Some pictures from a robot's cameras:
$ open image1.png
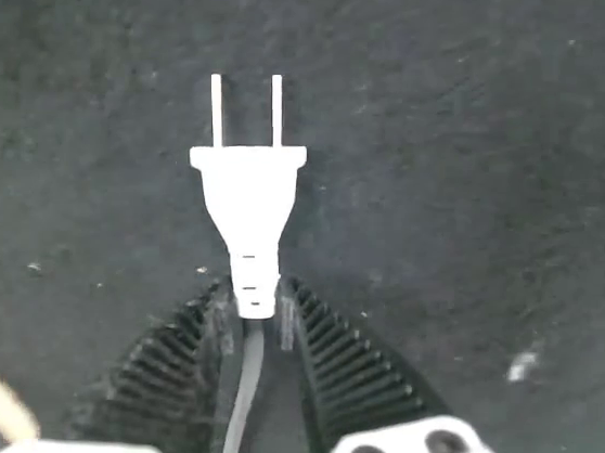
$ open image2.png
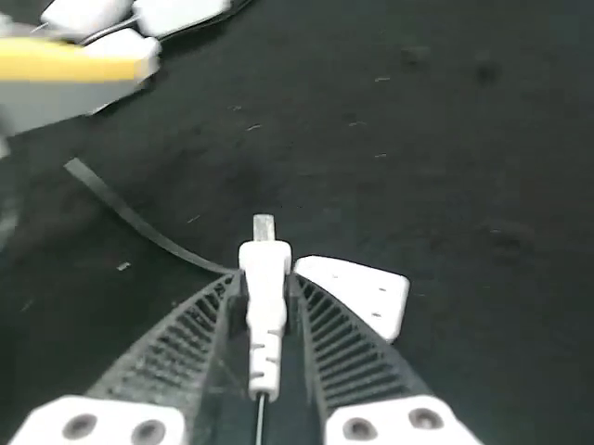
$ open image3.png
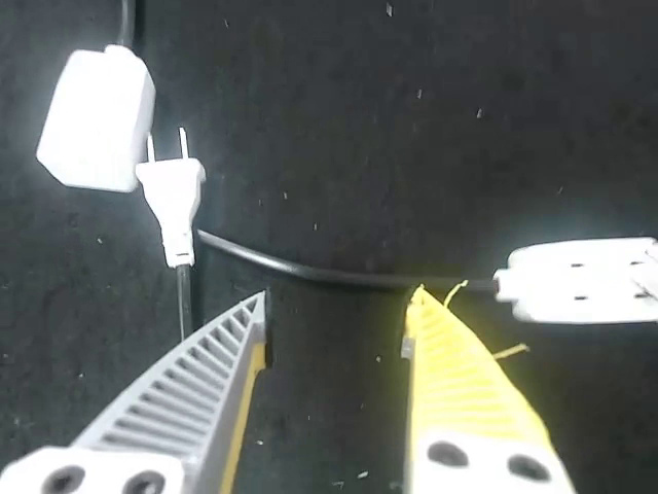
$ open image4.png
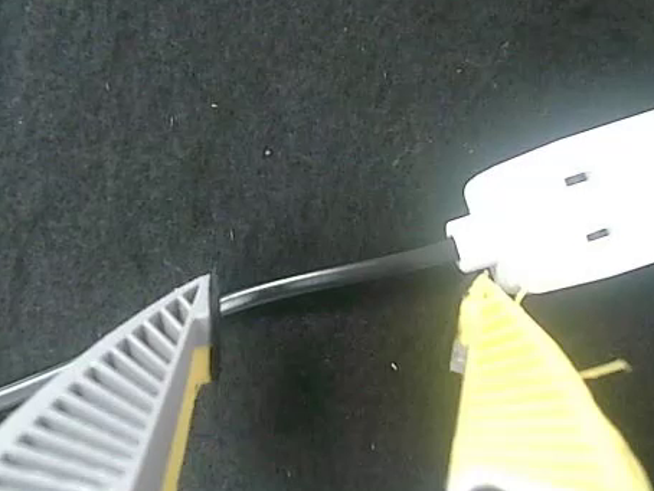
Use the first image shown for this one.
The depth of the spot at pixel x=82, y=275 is 4.9 inches.
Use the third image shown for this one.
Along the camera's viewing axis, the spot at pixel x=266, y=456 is 6.6 inches out.
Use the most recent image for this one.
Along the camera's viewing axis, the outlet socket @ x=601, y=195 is 5.5 inches out.
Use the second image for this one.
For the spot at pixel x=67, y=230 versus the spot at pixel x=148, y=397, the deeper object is the spot at pixel x=67, y=230.
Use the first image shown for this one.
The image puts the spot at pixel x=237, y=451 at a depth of 5.8 inches.
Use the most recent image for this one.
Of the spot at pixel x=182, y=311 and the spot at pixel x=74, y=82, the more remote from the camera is the spot at pixel x=74, y=82.
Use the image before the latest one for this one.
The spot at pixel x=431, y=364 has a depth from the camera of 3.9 inches.
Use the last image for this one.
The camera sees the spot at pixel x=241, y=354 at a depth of 5.9 inches.
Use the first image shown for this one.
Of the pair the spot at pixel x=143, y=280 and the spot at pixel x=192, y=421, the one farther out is the spot at pixel x=143, y=280.
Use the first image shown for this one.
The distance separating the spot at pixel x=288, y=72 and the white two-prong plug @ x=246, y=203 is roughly 1.2 inches.
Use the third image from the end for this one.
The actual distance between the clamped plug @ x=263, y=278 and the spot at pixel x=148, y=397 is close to 2.1 inches.
